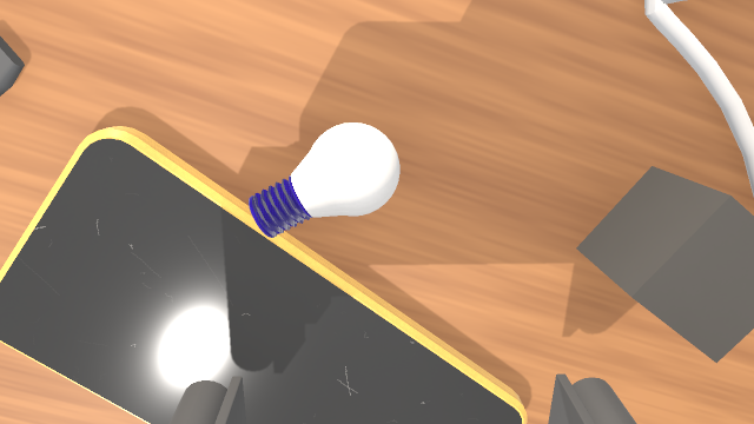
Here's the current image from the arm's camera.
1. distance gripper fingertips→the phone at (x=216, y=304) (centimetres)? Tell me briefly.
5.5 centimeters in a straight line.
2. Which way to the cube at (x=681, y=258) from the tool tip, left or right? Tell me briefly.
Right, that's it.
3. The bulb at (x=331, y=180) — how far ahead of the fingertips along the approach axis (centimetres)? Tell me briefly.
About 0.6 centimeters along the axis.
